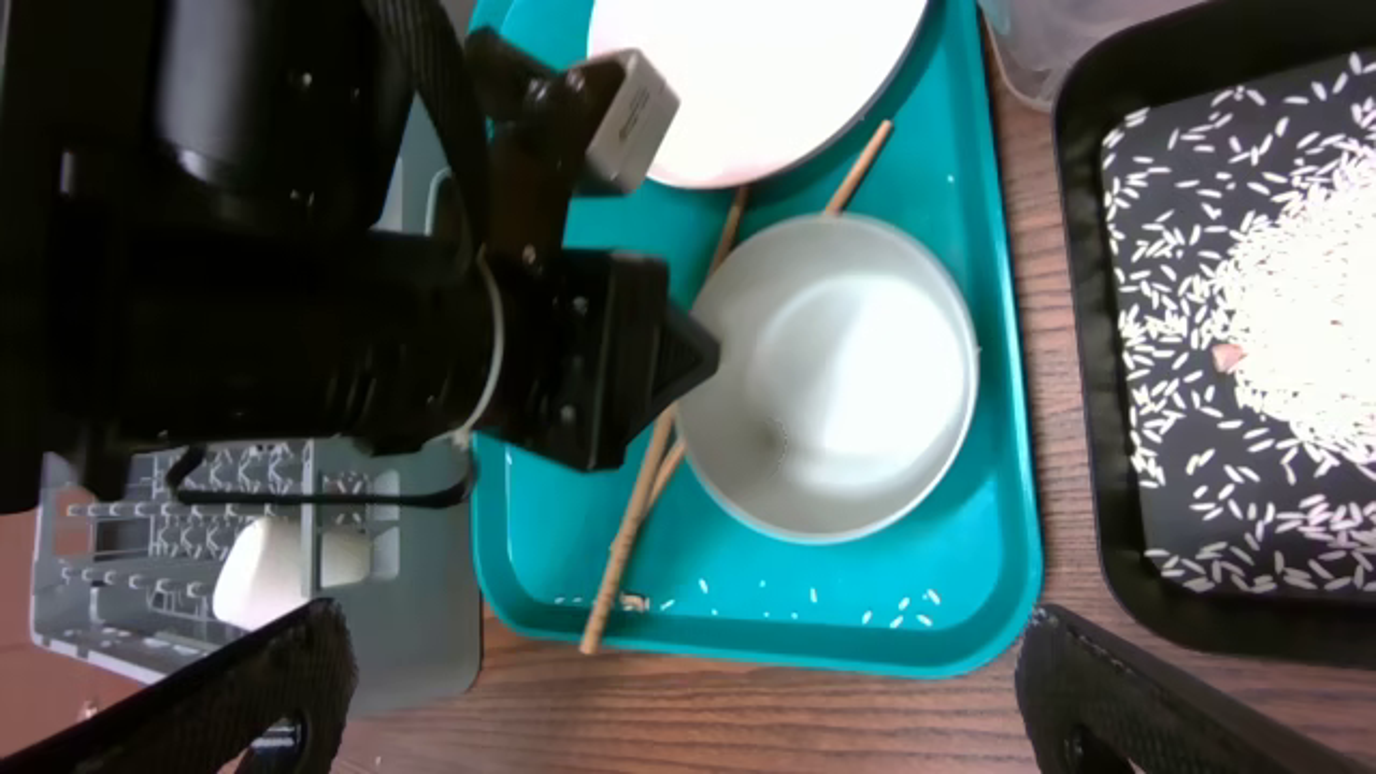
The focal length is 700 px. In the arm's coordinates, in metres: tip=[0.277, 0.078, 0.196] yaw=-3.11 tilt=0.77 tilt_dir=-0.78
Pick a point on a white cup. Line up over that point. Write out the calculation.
White cup: at (261, 594)
Spot straight below the gripper: (983, 523)
Gap right in the picture ~ -0.335 m
Gap up in the picture ~ -0.048 m
Picture right, in the arm's axes = (cos(yaw), sin(yaw)) = (cos(-3.11), sin(-3.11)) = (-1.000, -0.032)
Picture up, in the arm's axes = (-sin(yaw), cos(yaw)) = (0.032, -1.000)
Move = gap right * picture right + gap up * picture up = -0.335 * (-1.000, -0.032) + (-0.048) * (0.032, -1.000) = (0.333, 0.059) m
New position = tip + move = (0.277, 0.078) + (0.333, 0.059) = (0.610, 0.137) m
Length of the move = sqrt(0.333**2 + 0.059**2) = 0.338 m
Already lined up (within 0.02 m)? 0.338 >= 0.02, so no
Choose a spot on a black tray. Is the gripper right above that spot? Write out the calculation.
Black tray: at (1230, 41)
Spot straight below the gripper: (983, 523)
Gap right in the picture ~ 0.081 m
Gap up in the picture ~ 0.152 m
Picture right, in the arm's axes = (cos(yaw), sin(yaw)) = (cos(-3.11), sin(-3.11)) = (-1.000, -0.032)
Picture up, in the arm's axes = (-sin(yaw), cos(yaw)) = (0.032, -1.000)
Move = gap right * picture right + gap up * picture up = 0.081 * (-1.000, -0.032) + 0.152 * (0.032, -1.000) = (-0.076, -0.155) m
New position = tip + move = (0.277, 0.078) + (-0.076, -0.155) = (0.201, -0.077) m
Length of the move = sqrt((-0.076)**2 + (-0.155)**2) = 0.173 m
Lined up (within 0.02 m)? 0.173 >= 0.02, so no
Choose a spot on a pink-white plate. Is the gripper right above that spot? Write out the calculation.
Pink-white plate: at (777, 65)
Spot straight below the gripper: (983, 523)
Gap right in the picture ~ -0.084 m
Gap up in the picture ~ 0.207 m
Picture right, in the arm's axes = (cos(yaw), sin(yaw)) = (cos(-3.11), sin(-3.11)) = (-1.000, -0.032)
Picture up, in the arm's axes = (-sin(yaw), cos(yaw)) = (0.032, -1.000)
Move = gap right * picture right + gap up * picture up = -0.084 * (-1.000, -0.032) + 0.207 * (0.032, -1.000) = (0.091, -0.204) m
New position = tip + move = (0.277, 0.078) + (0.091, -0.204) = (0.368, -0.126) m
Length of the move = sqrt(0.091**2 + (-0.204)**2) = 0.223 m
Lined up (within 0.02 m)? 0.223 >= 0.02, so no
